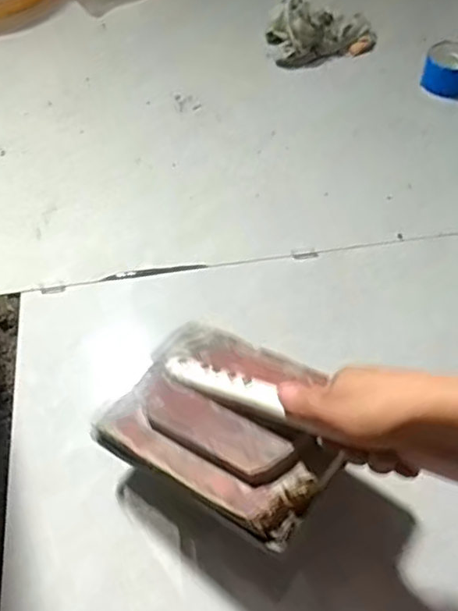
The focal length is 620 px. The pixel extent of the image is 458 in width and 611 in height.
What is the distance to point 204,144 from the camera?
0.923m

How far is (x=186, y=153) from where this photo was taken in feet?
2.996

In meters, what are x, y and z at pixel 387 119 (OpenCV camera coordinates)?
(0.228, -0.268, 0.923)

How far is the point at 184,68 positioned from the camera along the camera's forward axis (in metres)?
1.029

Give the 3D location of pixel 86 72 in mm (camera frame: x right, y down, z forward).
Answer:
(-231, -377, 1030)

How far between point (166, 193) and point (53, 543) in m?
0.482

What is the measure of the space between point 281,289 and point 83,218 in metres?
0.292

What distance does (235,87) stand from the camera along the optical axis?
99.6cm

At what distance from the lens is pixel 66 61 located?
1.057 meters

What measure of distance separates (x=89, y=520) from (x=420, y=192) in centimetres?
59.5

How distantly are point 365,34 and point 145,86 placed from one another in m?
0.355

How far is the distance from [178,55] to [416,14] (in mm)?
395

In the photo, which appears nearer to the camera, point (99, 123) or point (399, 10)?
point (99, 123)

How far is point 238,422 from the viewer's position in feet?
1.736

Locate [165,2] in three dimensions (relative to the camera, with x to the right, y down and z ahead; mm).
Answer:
(-114, -532, 1133)

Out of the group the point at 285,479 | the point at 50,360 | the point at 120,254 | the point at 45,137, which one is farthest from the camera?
the point at 45,137

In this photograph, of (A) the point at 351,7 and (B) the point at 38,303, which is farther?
(A) the point at 351,7

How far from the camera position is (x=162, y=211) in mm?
849

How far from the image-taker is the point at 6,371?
72.4 centimetres

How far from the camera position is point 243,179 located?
87.2 centimetres

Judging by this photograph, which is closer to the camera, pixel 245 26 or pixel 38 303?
pixel 38 303

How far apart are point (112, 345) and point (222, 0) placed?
2.334 ft

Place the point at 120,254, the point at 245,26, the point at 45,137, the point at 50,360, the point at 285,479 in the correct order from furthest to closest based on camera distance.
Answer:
the point at 245,26 > the point at 45,137 > the point at 120,254 > the point at 50,360 > the point at 285,479
